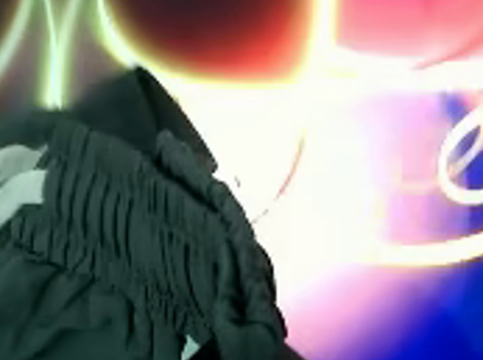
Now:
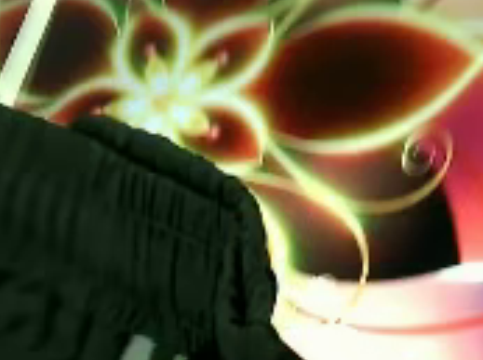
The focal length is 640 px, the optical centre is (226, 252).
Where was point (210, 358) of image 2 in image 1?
on the gripper
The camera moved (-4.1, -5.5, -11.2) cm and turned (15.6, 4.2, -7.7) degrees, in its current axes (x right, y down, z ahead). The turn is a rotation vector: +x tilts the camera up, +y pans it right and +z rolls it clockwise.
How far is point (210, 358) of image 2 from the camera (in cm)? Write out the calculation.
In image 1: it moves with the camera, so can't triangulate
Depth ≈ 13.4 cm
